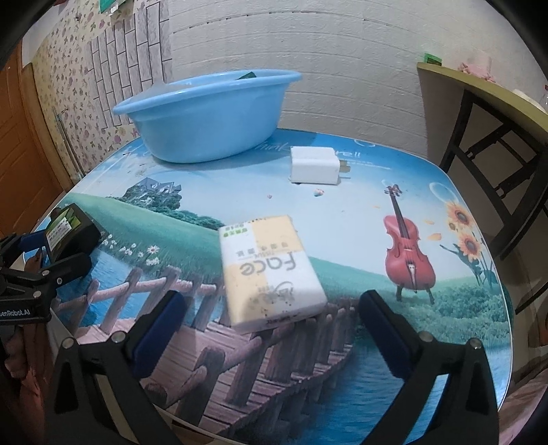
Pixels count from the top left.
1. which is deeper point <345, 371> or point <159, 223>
Point <159, 223>.
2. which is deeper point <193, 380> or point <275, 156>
Point <275, 156>.
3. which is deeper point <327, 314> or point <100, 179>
Point <100, 179>.
